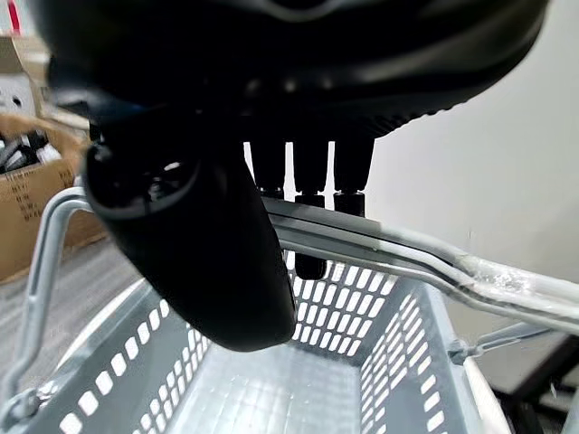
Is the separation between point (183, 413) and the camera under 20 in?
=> Yes.
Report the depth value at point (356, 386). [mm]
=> From the viewpoint of this photo, point (356, 386) is 345 mm away.
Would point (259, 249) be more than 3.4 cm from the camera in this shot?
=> Yes.
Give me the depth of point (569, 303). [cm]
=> Measured from the camera, point (569, 303) is 11.0 cm away.
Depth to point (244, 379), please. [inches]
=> The range from the camera to point (244, 379) is 13.5 in.
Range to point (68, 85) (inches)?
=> The distance from the camera to point (68, 85) is 1.9 in.
